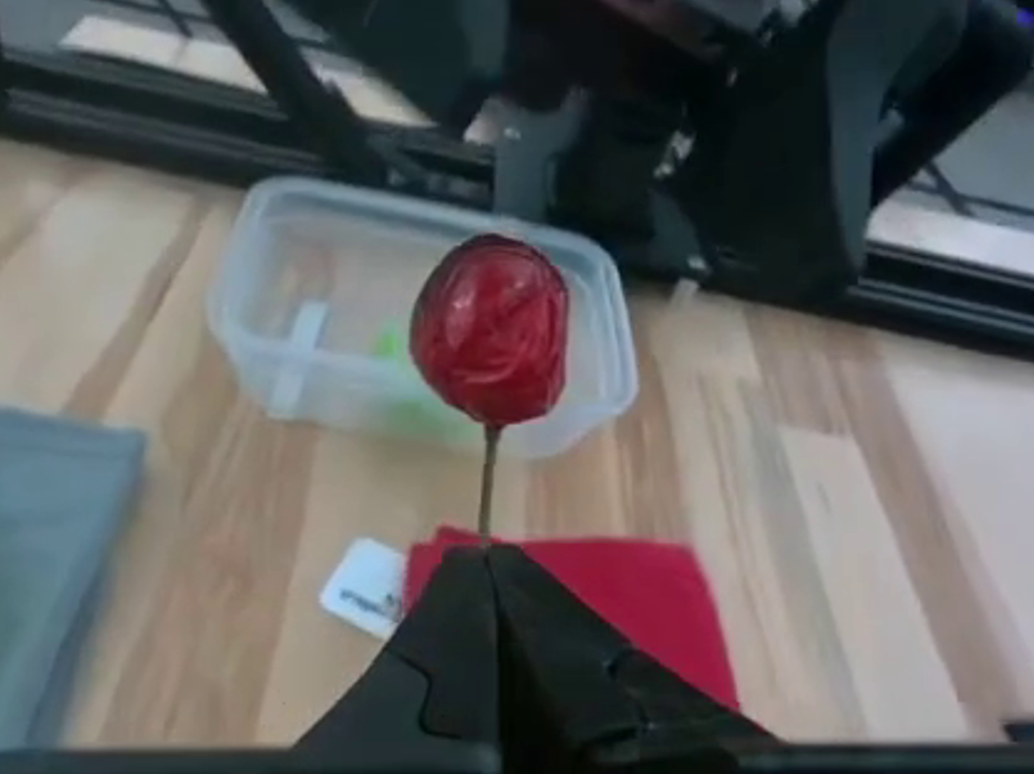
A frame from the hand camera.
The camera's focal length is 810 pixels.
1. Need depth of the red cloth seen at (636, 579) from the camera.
0.303 meters
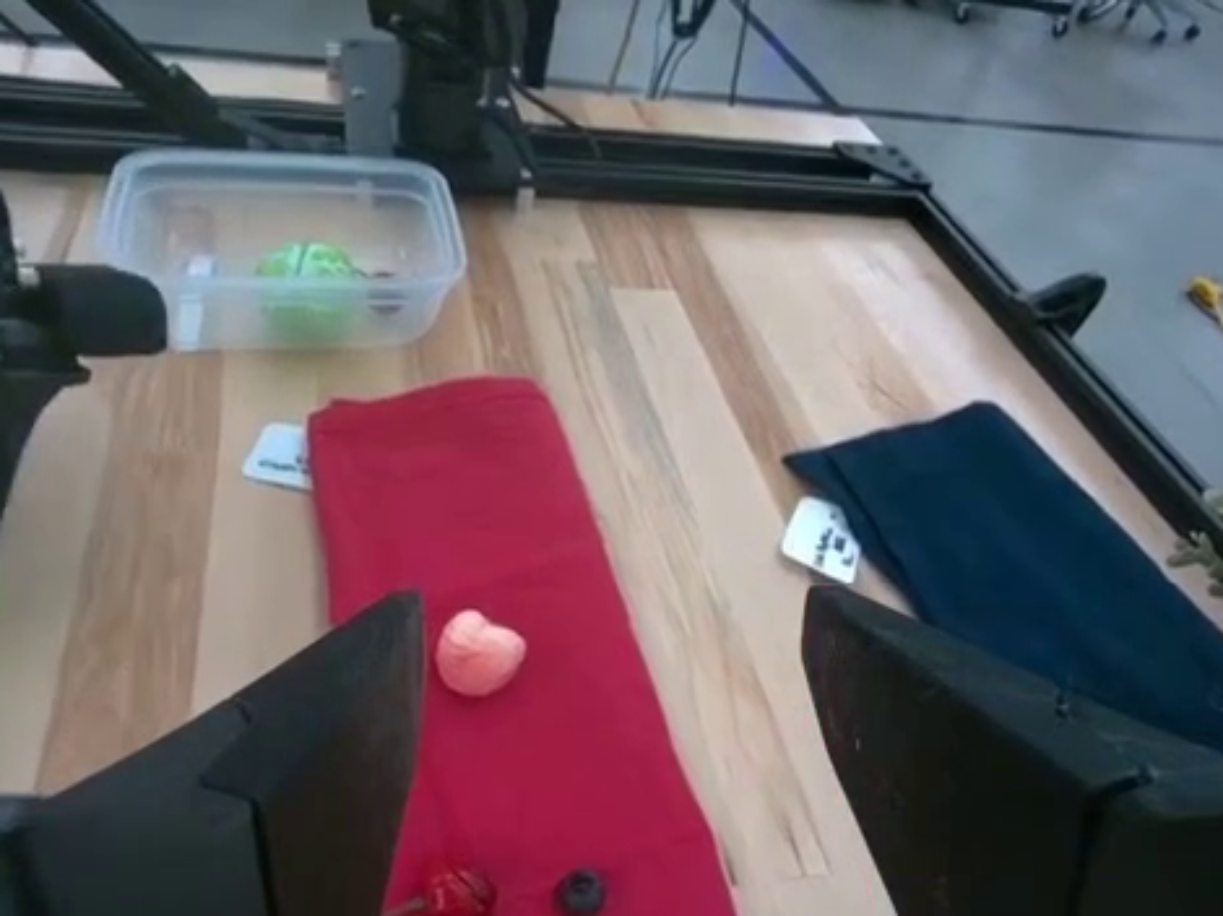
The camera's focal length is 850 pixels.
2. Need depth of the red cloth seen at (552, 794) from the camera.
0.291 meters
